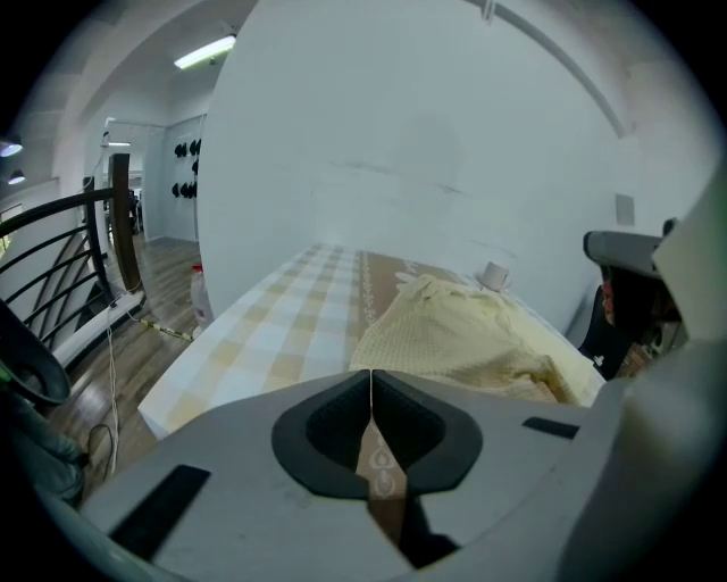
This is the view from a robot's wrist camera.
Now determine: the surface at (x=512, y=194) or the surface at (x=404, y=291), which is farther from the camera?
the surface at (x=512, y=194)
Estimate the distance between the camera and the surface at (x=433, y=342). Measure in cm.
roughly 23.4 cm
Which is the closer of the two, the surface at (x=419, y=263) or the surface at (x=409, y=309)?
the surface at (x=409, y=309)
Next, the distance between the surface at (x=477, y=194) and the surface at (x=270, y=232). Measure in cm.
roughly 76.9 cm
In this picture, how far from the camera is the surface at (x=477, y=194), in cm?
roughly 50.7 cm
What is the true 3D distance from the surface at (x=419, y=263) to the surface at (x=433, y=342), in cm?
roughly 43.6 cm
